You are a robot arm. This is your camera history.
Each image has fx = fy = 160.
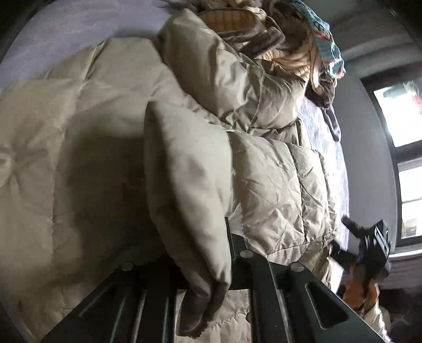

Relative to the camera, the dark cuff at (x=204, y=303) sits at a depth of 0.07 m.
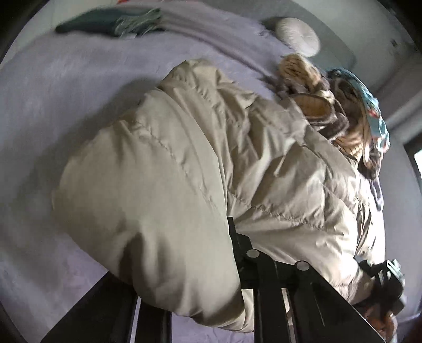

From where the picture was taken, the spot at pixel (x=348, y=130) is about 0.40 m away.
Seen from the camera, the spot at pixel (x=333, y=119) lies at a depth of 0.29 m.
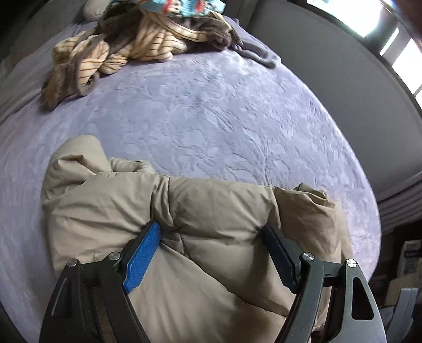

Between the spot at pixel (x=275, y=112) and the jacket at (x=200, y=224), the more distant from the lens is the spot at pixel (x=275, y=112).
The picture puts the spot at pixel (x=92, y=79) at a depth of 0.27 m.
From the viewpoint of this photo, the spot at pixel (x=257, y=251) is 0.12 m away.
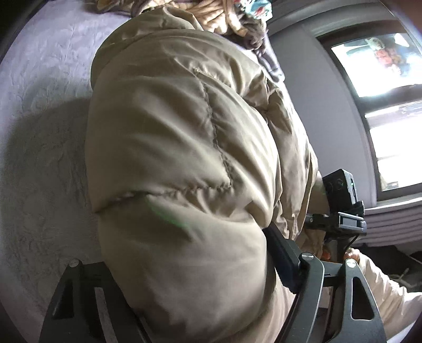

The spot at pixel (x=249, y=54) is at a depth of 0.46 m.
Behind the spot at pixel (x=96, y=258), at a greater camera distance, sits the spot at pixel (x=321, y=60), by 0.60 m.
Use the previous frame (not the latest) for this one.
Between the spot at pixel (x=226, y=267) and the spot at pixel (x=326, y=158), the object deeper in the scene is the spot at pixel (x=326, y=158).
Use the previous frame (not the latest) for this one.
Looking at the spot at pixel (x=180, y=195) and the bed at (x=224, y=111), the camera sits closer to the spot at pixel (x=180, y=195).
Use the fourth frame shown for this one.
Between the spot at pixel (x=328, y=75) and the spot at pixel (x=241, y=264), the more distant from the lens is the spot at pixel (x=328, y=75).
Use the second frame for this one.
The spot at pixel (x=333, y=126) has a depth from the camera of 0.31 m.
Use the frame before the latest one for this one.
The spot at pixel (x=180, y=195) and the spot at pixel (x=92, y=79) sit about 0.40 m from each other.
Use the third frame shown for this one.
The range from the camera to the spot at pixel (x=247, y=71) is 0.39 m.
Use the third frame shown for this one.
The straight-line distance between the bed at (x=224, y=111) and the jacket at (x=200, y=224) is 0.24 m.
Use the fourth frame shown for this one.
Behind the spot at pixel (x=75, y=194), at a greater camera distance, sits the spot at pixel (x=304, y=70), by 0.71 m.
